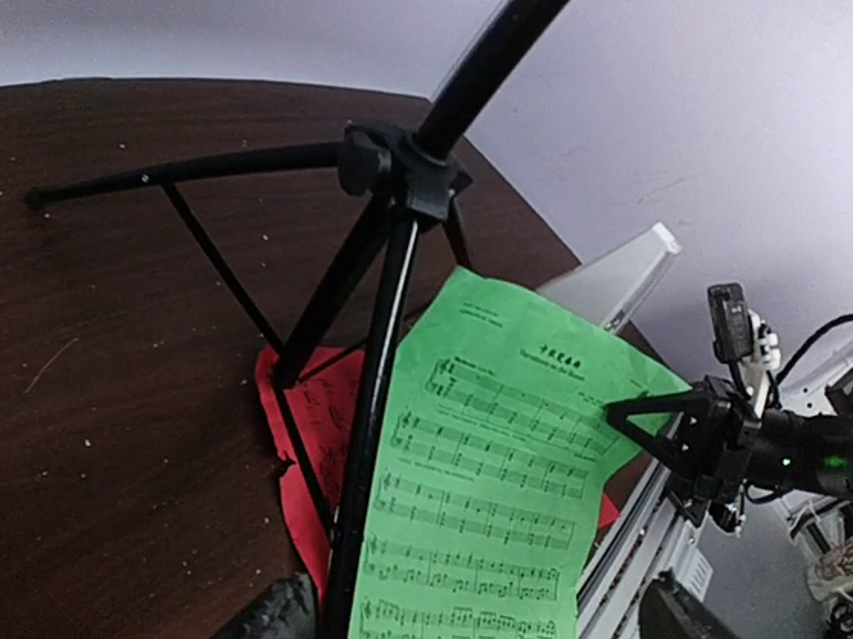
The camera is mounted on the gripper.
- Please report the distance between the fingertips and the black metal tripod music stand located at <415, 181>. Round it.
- 17 cm
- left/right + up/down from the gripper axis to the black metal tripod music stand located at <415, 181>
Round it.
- left: 3 cm, then up: 6 cm
